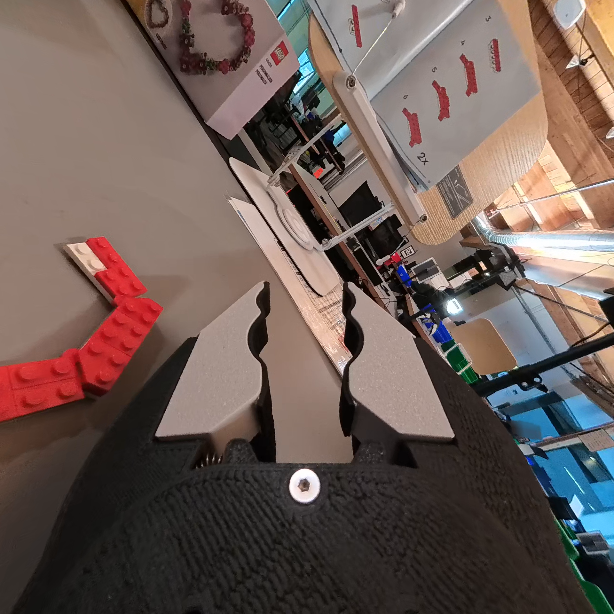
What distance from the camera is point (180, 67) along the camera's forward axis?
1.100ft

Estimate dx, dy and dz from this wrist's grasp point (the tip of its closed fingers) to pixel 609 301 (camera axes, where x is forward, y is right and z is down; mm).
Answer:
(222, 442, 5)

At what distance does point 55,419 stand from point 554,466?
23.889 feet

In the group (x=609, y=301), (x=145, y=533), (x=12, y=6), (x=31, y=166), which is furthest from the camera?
(x=609, y=301)

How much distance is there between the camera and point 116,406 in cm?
10.2

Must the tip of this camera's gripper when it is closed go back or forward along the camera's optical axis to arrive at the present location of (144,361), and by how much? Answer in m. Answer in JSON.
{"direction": "back", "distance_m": 0.033}

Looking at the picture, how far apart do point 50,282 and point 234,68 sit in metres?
0.353

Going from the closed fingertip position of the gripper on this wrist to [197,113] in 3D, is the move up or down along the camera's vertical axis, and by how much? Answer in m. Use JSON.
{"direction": "up", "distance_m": 0.245}

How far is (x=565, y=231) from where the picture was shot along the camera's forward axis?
3482 mm

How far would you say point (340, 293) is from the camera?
0.448 meters

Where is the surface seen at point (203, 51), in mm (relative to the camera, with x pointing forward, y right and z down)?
(322, -129, -320)

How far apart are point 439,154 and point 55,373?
0.395 meters

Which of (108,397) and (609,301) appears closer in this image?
(108,397)

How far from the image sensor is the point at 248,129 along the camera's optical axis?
11.055 ft

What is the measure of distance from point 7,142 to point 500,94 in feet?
1.457

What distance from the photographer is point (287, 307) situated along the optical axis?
26.2 cm

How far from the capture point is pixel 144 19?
33.5cm

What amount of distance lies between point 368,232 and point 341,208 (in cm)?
117.6

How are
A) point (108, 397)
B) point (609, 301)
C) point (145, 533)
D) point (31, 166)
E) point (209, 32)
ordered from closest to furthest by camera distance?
1. point (145, 533)
2. point (108, 397)
3. point (31, 166)
4. point (209, 32)
5. point (609, 301)

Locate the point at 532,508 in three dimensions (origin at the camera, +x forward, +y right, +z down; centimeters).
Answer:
(5.0, 4.4, 3.9)

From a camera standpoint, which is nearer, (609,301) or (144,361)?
(144,361)

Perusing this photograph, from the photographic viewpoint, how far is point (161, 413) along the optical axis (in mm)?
68

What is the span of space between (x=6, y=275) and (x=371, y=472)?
14.0 cm

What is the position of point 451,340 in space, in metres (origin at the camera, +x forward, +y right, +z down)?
(1.851, 1.040, 0.238)

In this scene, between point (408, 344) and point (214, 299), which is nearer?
point (408, 344)

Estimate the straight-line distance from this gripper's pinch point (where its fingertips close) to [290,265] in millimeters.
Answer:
178

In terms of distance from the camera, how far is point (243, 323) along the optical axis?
10.1cm
